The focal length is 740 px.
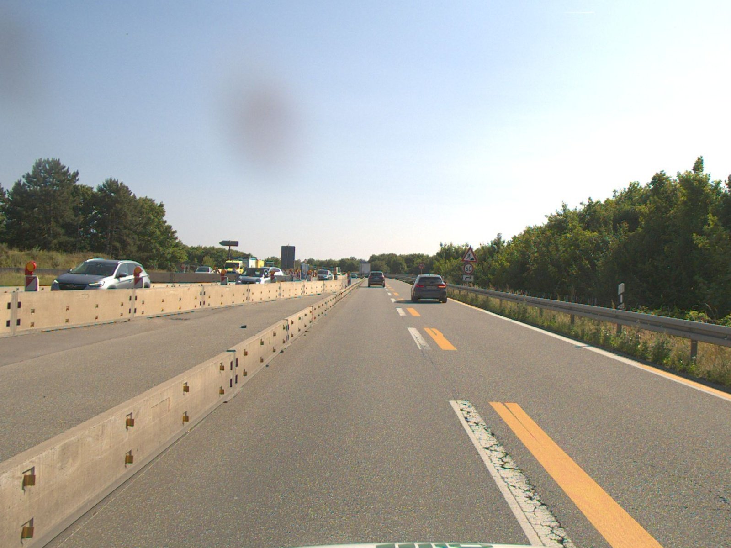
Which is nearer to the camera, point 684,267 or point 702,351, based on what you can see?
point 702,351

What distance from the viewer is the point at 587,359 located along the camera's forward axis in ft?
43.3

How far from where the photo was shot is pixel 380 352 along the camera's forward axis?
544 inches

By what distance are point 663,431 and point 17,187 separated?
84.4 metres

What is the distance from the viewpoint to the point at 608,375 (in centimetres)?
1092

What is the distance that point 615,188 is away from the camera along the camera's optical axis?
1685 inches

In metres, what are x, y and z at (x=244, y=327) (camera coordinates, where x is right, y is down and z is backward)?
(-3.17, 1.32, -19.45)

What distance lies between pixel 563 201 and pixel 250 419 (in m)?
37.1

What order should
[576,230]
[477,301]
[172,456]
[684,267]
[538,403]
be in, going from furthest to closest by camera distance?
[477,301] > [576,230] > [684,267] > [538,403] > [172,456]

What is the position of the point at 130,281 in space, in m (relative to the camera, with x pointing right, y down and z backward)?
(-8.11, 0.25, -25.85)

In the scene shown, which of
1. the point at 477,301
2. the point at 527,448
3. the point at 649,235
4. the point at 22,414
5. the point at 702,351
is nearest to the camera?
the point at 527,448

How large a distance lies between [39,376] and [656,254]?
2248cm

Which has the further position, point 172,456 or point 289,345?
point 289,345

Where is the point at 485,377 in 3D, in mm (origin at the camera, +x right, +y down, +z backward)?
(1770, 1451, -10807)

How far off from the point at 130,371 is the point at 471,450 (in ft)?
20.4

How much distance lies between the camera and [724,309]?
63.2 feet

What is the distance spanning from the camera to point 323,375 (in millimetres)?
10715

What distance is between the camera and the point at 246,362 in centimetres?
974

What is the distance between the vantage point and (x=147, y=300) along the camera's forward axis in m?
22.4

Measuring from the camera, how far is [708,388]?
389 inches

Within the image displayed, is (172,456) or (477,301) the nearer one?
(172,456)

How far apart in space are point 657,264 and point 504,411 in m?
20.1

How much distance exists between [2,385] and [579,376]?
7904 millimetres
